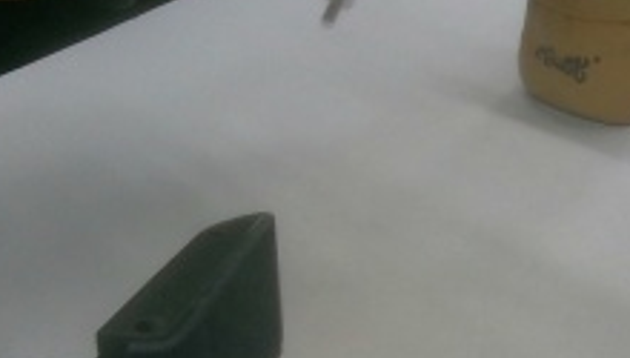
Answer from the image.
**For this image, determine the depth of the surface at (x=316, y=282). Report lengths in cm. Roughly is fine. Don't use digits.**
Twenty-seven centimetres

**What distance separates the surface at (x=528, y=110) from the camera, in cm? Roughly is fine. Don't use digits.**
Thirty-three centimetres

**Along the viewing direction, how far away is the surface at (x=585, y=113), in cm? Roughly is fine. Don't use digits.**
Thirty centimetres

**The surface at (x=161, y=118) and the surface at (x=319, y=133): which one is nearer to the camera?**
The surface at (x=319, y=133)

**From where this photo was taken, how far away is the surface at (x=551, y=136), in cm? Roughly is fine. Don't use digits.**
Thirty-one centimetres

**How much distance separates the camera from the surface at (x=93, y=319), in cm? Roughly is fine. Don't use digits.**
Twenty-nine centimetres

